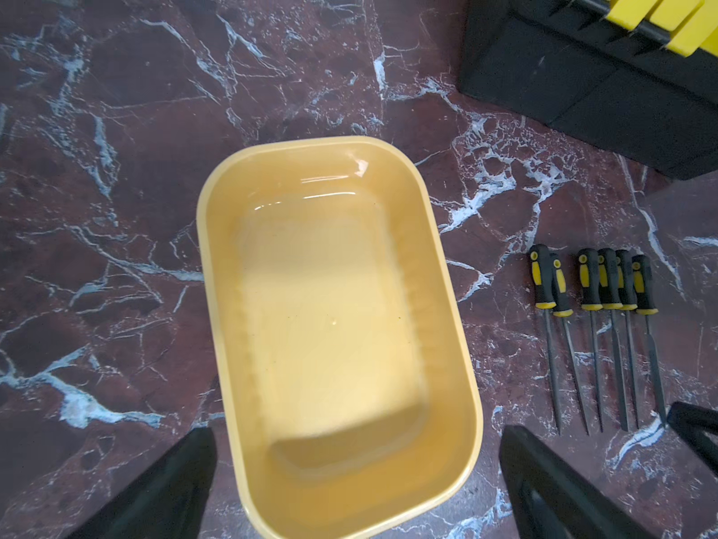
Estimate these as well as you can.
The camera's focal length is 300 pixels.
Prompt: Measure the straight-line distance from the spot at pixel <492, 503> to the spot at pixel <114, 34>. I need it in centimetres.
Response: Straight line: 51.5 cm.

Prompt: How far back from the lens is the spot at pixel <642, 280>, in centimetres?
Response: 33.6 cm or so.

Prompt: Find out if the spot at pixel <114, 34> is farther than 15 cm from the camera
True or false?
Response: True

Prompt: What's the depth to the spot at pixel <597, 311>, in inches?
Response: I'd estimate 13.2 in.

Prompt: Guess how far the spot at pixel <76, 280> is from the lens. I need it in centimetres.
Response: It's 22.7 cm away.

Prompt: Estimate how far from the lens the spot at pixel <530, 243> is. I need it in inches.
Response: 12.9 in.

